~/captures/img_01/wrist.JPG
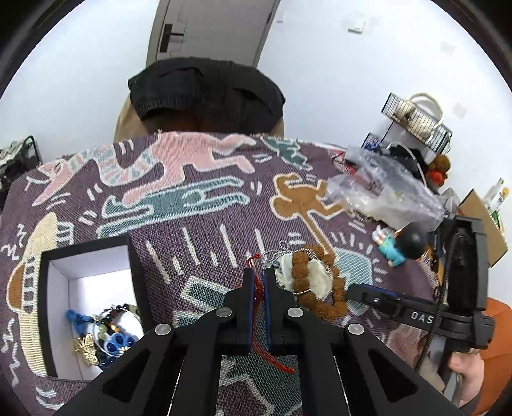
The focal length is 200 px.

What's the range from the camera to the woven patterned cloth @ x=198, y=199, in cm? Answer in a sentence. It's 27.3 centimeters away.
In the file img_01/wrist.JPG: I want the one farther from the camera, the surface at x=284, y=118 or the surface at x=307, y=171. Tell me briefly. the surface at x=284, y=118
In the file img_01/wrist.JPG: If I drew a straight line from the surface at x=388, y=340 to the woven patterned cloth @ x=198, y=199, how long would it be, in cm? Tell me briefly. 33.9 centimeters or so.
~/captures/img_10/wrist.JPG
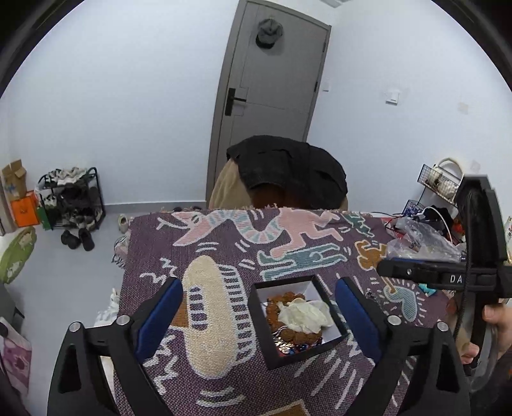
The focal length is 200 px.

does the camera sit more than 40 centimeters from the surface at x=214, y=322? no
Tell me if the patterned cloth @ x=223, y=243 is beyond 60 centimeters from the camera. no
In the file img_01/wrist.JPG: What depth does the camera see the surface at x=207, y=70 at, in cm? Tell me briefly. 43.4 centimeters, roughly.
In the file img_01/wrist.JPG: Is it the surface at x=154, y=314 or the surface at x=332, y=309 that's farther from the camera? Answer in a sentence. I think the surface at x=332, y=309.
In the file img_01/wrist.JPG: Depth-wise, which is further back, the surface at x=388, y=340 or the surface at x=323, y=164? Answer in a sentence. The farther one is the surface at x=323, y=164.
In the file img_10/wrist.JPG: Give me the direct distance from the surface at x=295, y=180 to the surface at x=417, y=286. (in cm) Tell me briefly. 55.8 centimeters or so.
